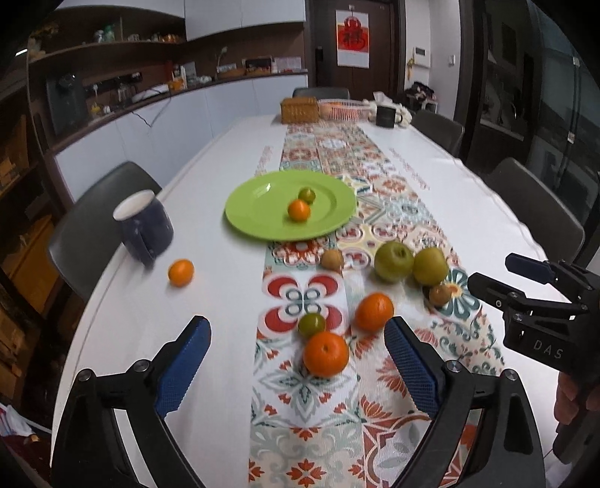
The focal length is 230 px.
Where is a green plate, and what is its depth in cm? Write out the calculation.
Pixel: (257, 205)
Edge pixels: (225, 205), (356, 205)
Size in pixels = 356 - 225 = 131 px
Real size ≈ 21.6 cm
Depth = focal length × real size / size in pixels = 230 × 21.6 / 131 = 37.9 cm
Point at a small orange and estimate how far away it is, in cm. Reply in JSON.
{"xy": [182, 270], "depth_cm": 26.6}
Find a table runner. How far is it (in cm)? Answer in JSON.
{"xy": [351, 429], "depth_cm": 15.6}
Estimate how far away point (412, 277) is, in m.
0.272
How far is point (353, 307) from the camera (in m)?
0.249
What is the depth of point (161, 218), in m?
0.307
